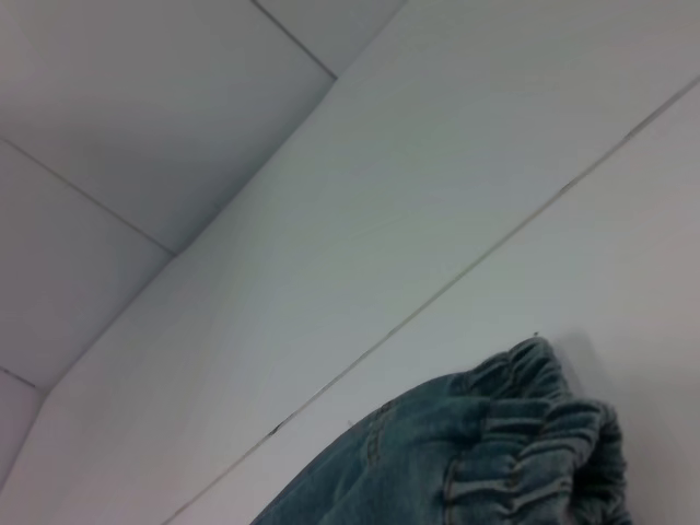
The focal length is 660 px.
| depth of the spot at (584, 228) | 0.344 m |
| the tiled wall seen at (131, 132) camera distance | 0.947 m |
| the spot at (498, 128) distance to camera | 0.483 m |
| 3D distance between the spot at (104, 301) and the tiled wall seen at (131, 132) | 0.312 m |
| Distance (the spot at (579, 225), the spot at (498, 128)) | 0.156 m |
